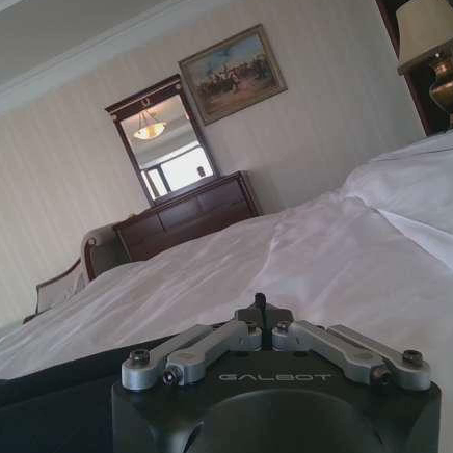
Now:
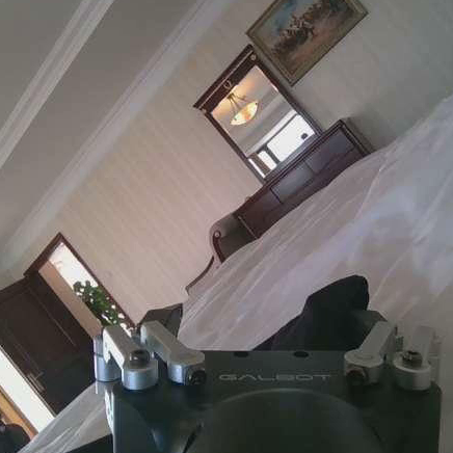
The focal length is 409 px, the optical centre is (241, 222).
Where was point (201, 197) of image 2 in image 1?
[83, 199]
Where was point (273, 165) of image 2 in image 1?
[163, 188]
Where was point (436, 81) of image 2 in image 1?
[324, 166]
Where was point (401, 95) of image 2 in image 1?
[294, 167]
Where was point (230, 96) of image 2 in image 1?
[143, 111]
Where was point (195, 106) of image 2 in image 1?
[107, 109]
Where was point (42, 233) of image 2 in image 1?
out of view
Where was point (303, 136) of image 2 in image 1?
[199, 170]
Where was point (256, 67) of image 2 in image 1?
[177, 96]
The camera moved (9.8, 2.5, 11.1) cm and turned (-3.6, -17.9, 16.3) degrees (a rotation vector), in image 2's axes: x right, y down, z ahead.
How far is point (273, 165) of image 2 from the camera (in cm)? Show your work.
Match in image 1: (163, 188)
Lens distortion: small
With the camera's turn undone = (163, 188) rotated by (3.6, 17.9, -16.3) degrees = (280, 168)
Disparity in x = 280 - 273 = 7 px, too small to triangulate
Estimated depth ~ 366.7 cm
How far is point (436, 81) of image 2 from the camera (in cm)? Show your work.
Match in image 1: (324, 166)
Lens distortion: small
With the camera's turn undone = (324, 166) rotated by (3.6, 17.9, -16.3) degrees = (445, 88)
Disparity in x = 445 - 436 = 9 px, too small to triangulate
Estimated depth ~ 308.3 cm
